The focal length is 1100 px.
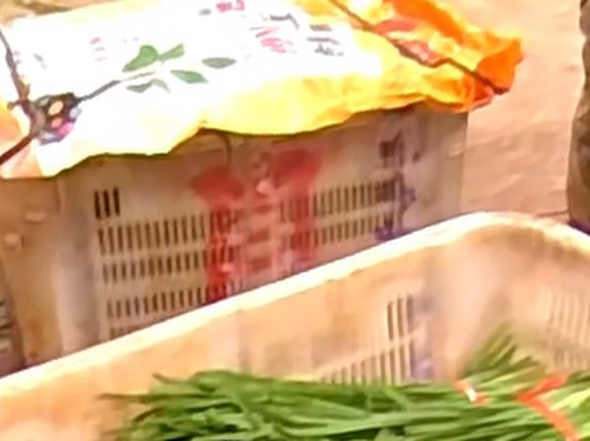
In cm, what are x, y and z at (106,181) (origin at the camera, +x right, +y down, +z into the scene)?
(-20.5, -4.3, 121.0)

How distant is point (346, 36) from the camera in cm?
141.8

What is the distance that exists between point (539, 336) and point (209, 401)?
35.3 cm

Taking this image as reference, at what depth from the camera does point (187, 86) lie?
1.283 meters

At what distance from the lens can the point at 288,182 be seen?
1.327 m

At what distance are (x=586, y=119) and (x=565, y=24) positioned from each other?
3.867ft

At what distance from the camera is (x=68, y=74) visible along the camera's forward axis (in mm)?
1441

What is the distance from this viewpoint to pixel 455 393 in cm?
97.8

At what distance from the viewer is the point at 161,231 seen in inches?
51.20

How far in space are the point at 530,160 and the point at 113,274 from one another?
2.843ft

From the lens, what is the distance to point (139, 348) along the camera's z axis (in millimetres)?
873

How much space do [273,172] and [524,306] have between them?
379 mm

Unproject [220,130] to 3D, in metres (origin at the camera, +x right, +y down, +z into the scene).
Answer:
(-0.082, -0.100, 1.222)

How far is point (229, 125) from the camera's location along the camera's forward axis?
1227 millimetres

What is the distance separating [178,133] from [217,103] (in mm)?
55

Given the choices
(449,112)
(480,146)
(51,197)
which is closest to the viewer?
(51,197)

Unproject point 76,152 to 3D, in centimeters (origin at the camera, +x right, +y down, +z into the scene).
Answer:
(-23.5, -7.3, 119.7)

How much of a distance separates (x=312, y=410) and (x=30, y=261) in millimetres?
519

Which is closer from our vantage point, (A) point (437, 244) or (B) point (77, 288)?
(A) point (437, 244)

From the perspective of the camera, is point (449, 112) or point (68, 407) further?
point (449, 112)

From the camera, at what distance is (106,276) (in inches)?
52.14

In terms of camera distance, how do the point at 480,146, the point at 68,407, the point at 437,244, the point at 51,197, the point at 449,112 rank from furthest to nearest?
the point at 480,146 > the point at 449,112 > the point at 51,197 > the point at 437,244 > the point at 68,407

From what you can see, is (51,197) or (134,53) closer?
(51,197)
